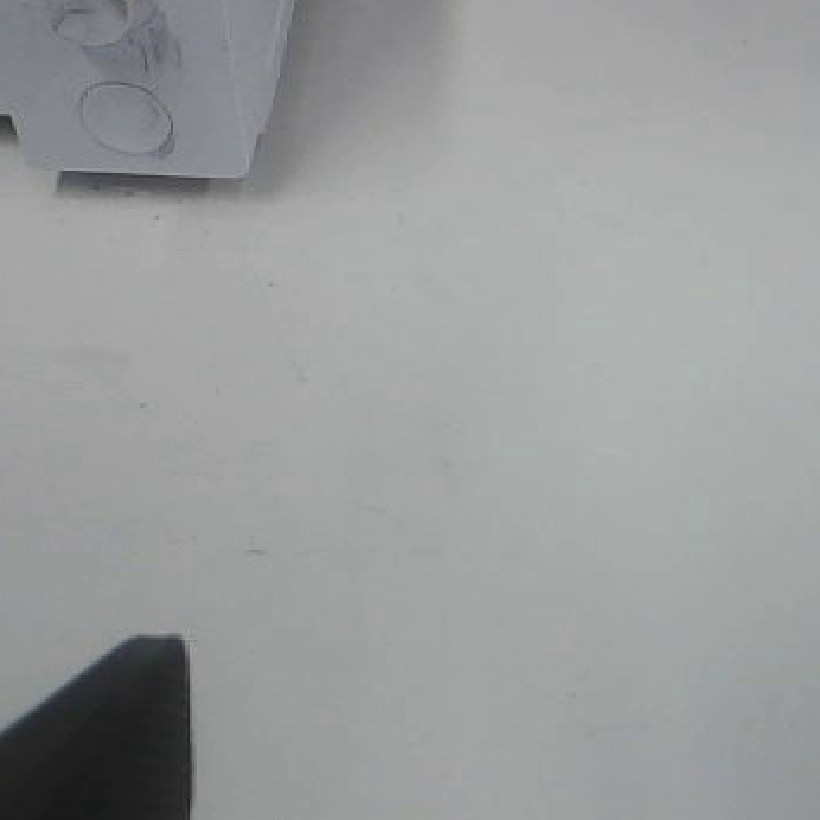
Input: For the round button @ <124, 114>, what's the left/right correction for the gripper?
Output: Approximately 15.9 cm left.
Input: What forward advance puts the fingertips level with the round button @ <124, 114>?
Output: 39.5 cm forward.
